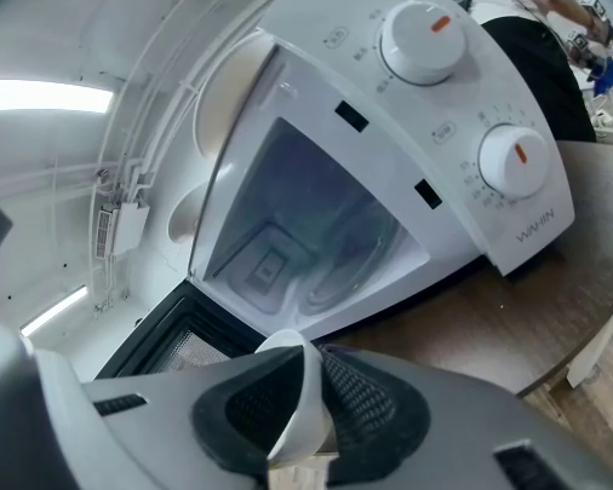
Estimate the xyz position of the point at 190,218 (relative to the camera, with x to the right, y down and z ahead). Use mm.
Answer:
(-136, -32, 196)

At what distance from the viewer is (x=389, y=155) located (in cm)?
11.4

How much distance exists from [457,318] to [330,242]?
1.137ft

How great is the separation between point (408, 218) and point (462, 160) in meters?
0.061

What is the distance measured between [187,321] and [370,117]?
0.341m

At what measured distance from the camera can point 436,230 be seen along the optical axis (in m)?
0.129

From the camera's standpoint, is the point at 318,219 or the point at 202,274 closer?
the point at 202,274

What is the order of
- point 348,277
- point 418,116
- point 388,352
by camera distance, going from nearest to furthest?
point 418,116 → point 388,352 → point 348,277

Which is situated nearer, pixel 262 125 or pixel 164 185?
pixel 262 125

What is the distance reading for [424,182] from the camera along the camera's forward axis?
115 millimetres

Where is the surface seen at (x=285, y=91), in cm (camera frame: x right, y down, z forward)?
(-1.6, -11.0, 11.0)

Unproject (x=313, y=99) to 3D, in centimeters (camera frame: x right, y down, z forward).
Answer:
(0.4, -10.1, 10.9)

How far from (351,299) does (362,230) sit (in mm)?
156

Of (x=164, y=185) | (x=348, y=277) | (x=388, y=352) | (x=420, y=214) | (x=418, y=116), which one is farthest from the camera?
(x=164, y=185)

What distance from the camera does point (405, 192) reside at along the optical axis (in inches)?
4.89

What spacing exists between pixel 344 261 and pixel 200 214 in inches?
8.95

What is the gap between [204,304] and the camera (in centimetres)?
27.4

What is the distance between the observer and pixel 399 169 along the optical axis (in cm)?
11.7

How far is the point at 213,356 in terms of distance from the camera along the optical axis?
9.85 inches

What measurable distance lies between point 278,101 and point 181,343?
1.072ft

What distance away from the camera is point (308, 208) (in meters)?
0.450

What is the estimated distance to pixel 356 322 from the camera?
0.742 ft

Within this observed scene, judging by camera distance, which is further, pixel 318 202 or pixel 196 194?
pixel 318 202
